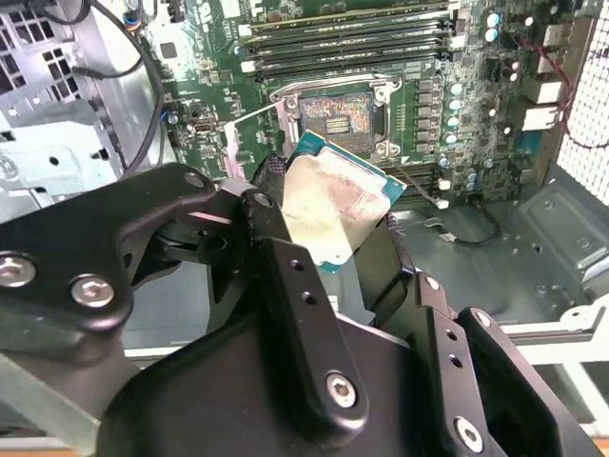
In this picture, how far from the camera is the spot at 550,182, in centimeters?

29.2 centimeters

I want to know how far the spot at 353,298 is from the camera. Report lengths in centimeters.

27.9 centimeters

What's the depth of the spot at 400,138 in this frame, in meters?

0.316 meters

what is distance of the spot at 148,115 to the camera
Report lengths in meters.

0.323 meters

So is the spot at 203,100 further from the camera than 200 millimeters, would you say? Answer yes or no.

Yes

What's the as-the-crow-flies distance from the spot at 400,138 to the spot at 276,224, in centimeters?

24.2 centimeters

